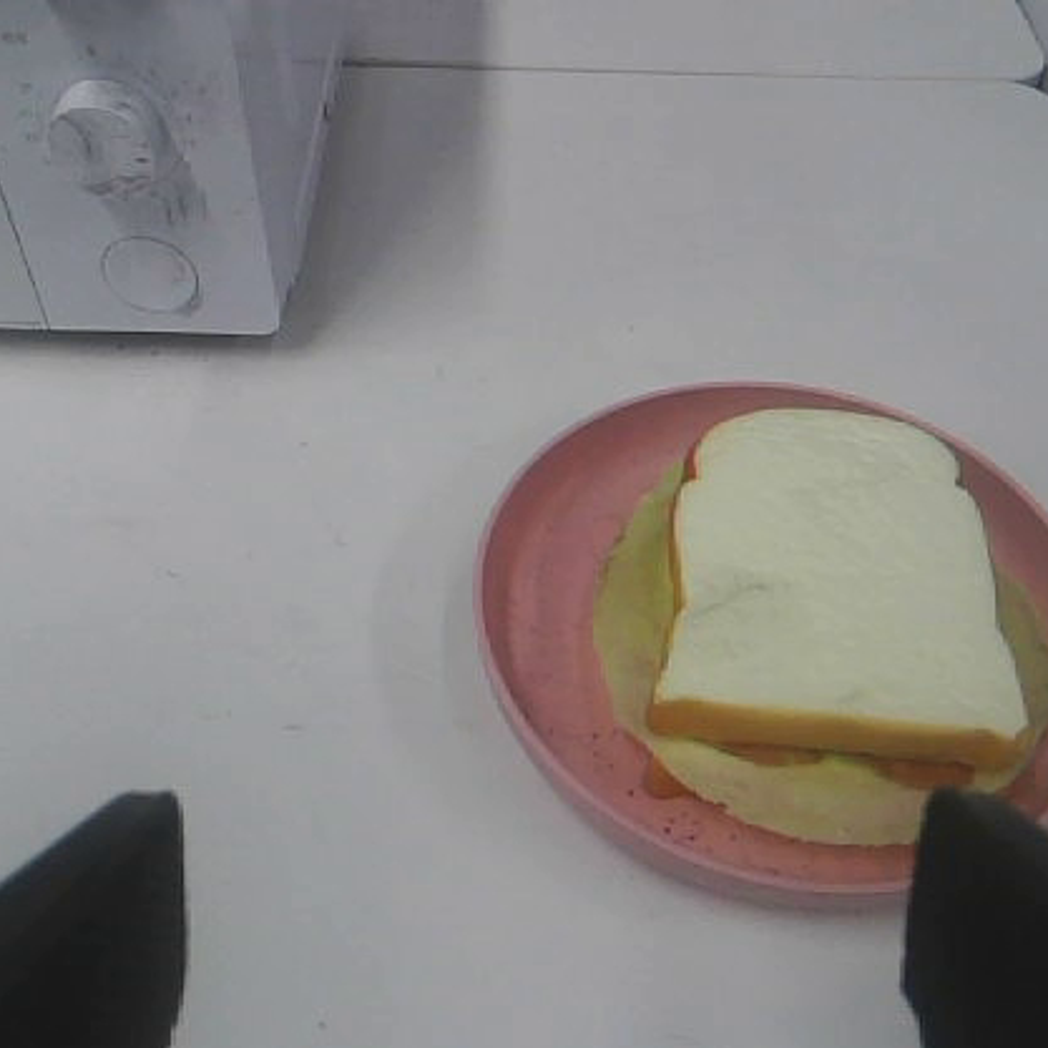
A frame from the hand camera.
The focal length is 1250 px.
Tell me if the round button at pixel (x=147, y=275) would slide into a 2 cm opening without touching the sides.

No

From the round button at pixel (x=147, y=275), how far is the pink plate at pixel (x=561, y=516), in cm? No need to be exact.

19 cm

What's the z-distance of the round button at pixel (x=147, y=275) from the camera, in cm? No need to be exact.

49 cm

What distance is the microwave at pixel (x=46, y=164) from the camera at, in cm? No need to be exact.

45 cm

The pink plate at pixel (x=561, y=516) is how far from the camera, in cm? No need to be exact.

46 cm

